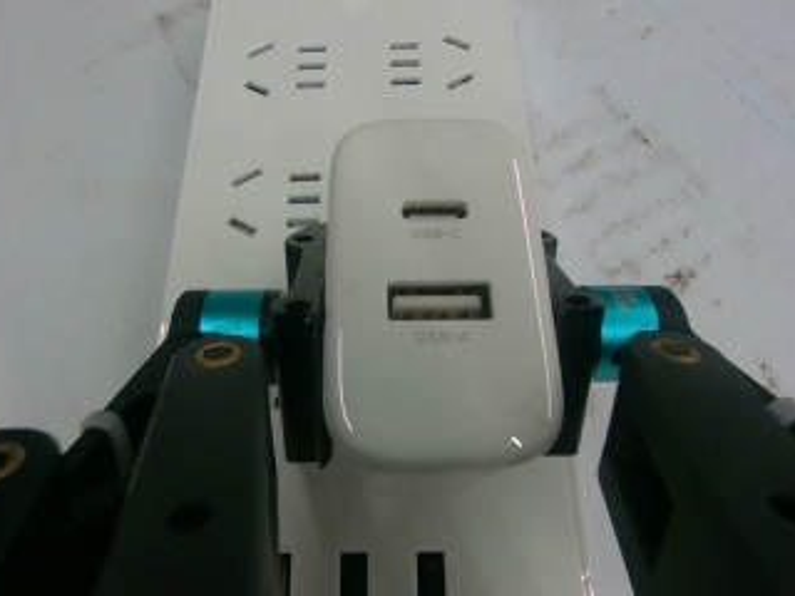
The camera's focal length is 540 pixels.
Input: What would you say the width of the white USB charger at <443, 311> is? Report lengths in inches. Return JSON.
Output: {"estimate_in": 1.4}
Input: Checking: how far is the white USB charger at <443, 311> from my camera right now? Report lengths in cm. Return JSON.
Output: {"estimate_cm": 8.8}
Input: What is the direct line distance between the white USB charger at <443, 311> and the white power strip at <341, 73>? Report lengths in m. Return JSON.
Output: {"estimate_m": 0.087}
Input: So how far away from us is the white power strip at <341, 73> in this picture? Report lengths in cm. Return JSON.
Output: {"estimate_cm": 14.5}
